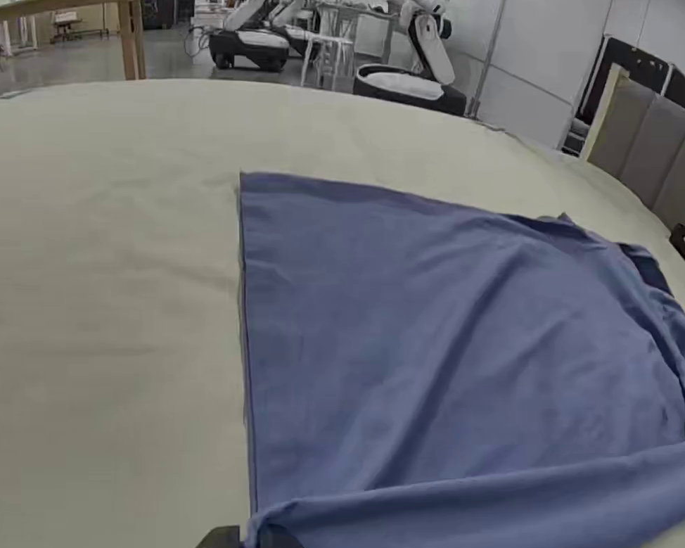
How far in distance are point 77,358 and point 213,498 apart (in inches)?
4.83

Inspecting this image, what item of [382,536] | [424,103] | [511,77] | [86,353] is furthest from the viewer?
[511,77]

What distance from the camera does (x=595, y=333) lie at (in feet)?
1.176

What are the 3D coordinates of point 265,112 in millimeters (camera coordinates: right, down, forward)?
(-122, -288, 672)

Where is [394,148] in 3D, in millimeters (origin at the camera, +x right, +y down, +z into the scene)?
(89, -203, 641)

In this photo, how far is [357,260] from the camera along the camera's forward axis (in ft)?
1.117

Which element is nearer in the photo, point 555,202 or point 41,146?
point 41,146

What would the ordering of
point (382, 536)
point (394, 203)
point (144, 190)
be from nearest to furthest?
point (382, 536) < point (144, 190) < point (394, 203)

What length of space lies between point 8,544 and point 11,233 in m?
0.288

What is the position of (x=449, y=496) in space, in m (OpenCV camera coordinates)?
(0.053, 0.097, 0.160)

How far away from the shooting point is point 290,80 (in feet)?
10.497

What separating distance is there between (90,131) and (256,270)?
1.409 feet

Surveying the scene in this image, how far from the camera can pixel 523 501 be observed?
171 millimetres

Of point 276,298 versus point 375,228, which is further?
point 375,228

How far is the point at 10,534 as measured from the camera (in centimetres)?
10.9

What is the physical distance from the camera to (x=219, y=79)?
3.097 m

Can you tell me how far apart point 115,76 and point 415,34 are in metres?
2.640

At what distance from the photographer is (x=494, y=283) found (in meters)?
0.361

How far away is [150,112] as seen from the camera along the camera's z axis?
60.2 cm

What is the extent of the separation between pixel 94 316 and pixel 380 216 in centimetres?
28.6

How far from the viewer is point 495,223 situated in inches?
18.66

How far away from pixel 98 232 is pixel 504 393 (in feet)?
1.141

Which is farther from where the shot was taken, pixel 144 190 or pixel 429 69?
pixel 429 69
